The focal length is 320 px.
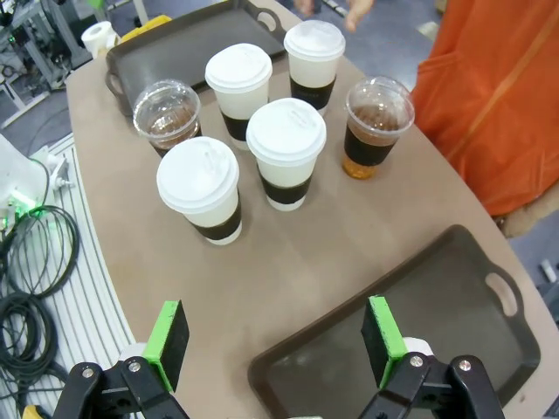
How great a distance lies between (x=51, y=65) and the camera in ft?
5.386

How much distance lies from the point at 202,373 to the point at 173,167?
274mm

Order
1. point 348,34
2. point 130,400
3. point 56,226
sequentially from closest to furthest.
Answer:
point 130,400 < point 56,226 < point 348,34

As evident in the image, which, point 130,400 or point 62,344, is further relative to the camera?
point 62,344

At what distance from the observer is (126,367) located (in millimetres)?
86

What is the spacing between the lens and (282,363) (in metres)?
0.389

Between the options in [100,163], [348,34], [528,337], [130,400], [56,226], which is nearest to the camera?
[130,400]

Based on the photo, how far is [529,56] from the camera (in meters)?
0.315

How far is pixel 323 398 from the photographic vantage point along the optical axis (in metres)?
0.369

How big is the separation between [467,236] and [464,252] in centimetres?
2.9

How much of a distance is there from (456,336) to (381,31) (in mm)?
2275

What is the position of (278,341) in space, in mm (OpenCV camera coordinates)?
(-3, 168, 405)

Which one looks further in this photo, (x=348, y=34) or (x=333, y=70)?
(x=348, y=34)

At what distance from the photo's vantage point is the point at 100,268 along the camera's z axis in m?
0.593

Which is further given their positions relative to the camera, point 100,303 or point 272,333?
point 100,303

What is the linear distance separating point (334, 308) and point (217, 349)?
16.9 cm

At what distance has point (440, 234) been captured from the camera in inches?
16.94

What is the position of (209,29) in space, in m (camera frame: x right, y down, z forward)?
(-0.174, -0.461, 0.670)

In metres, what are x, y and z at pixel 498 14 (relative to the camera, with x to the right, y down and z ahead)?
(0.333, -0.310, 0.327)

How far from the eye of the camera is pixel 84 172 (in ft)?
1.697

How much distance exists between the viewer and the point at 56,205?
64.9 centimetres

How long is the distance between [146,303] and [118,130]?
0.346 meters

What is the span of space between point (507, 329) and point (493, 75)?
41.1cm
